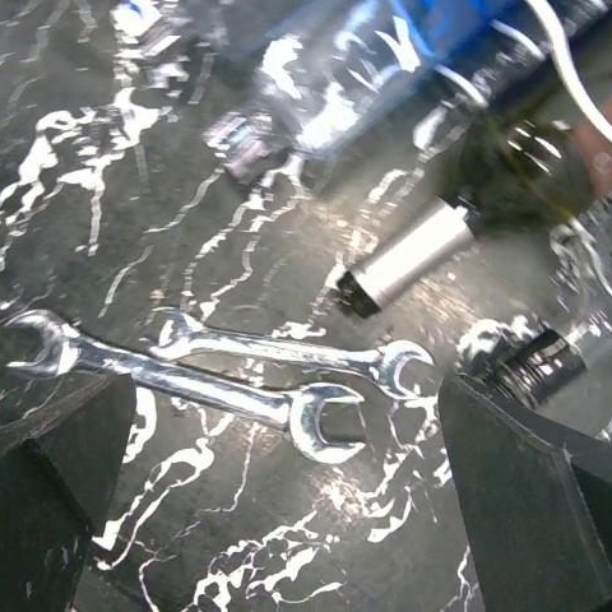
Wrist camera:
The lateral shift required before the jaws line up with the bottle @ (533, 171) is 12 cm right.
For the fingertips to be even with the bottle @ (533, 171), the arm must advance 13 cm.
